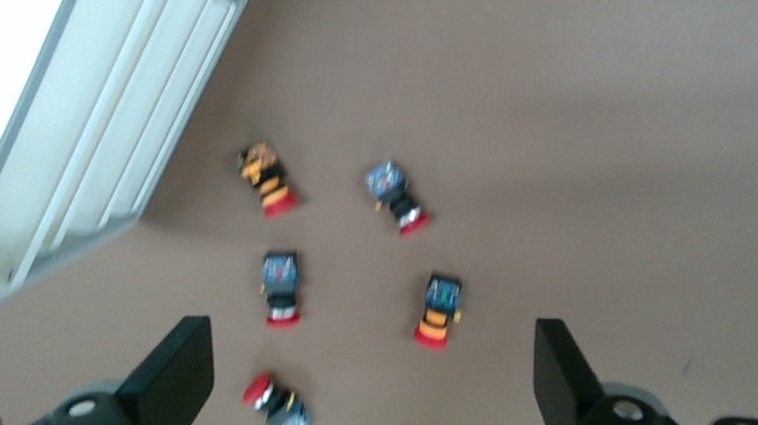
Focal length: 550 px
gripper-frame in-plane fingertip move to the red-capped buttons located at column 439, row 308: 0.044 metres right, then 0.152 metres down
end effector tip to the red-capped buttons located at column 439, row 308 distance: 0.442 metres
